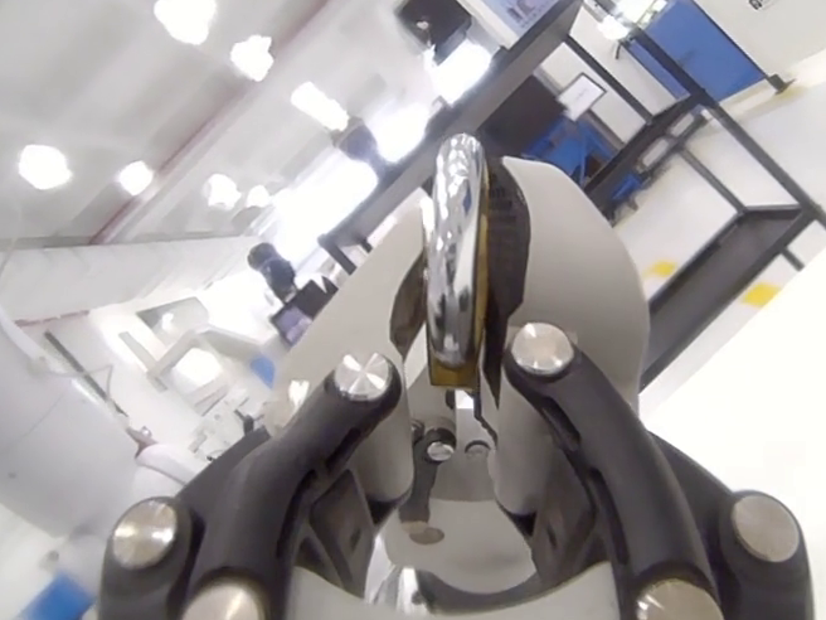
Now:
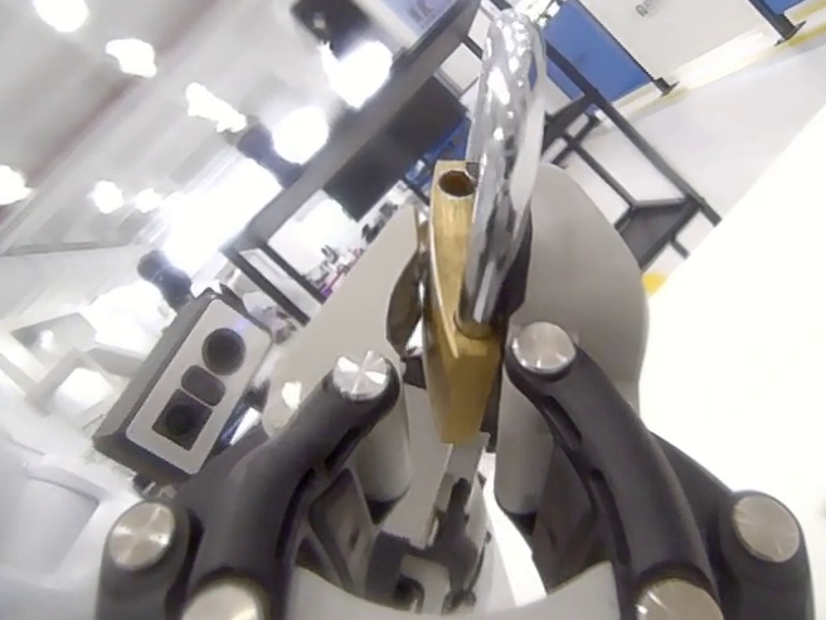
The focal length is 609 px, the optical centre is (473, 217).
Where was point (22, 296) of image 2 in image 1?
[147, 280]
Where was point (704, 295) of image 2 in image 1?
[814, 311]
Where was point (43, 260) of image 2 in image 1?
[167, 246]
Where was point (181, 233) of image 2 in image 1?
[289, 226]
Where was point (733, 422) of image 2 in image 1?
out of view
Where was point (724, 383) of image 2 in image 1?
out of view
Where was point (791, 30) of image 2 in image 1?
out of view
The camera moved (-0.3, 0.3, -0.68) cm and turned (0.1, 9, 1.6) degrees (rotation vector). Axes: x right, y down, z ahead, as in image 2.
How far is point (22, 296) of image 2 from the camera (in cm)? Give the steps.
Same point in image 1: (147, 280)
Lens distortion: too large to triangulate
Depth by eye ≈ 504.6 cm
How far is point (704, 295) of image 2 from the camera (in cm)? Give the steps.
Same point in image 1: (814, 311)
Lens distortion: small
With the camera's turn undone = (814, 311) rotated by (-0.1, -9, -1.6) degrees = (700, 298)
Shift in x = 700 − 704 = -4 px, too small to triangulate
Depth by eye ≈ 56.3 cm
